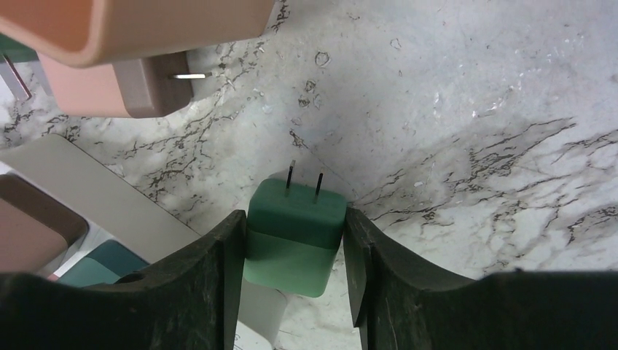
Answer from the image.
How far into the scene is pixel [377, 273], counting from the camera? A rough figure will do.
8 cm

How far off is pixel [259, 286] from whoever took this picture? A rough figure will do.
18 cm

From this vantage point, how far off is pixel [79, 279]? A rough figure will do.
12 cm

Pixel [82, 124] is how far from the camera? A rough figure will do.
15 cm

